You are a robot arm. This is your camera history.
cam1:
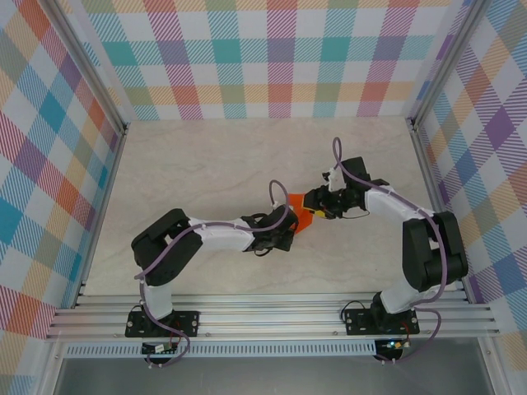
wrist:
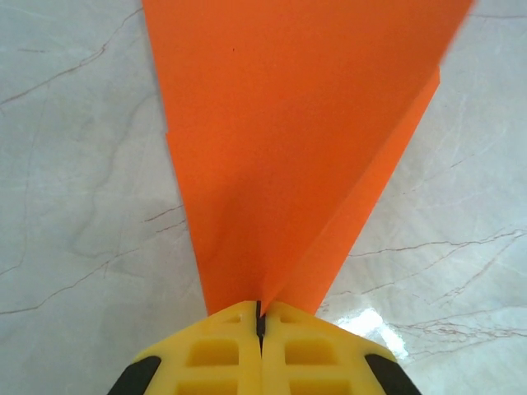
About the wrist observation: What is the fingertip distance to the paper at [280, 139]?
approximately 5.4 centimeters
